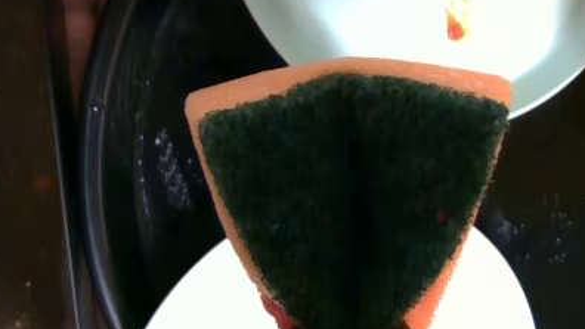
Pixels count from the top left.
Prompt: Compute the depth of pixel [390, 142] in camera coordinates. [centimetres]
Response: It's 7.8 cm away.

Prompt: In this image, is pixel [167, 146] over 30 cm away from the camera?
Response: no

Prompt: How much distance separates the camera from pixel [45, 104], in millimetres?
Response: Its depth is about 190 mm.

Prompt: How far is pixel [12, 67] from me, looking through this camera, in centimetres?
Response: 18.6 cm from the camera.

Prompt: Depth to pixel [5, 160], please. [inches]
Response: I'd say 7.5 in.

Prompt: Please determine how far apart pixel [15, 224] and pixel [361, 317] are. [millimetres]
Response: They're about 165 mm apart.

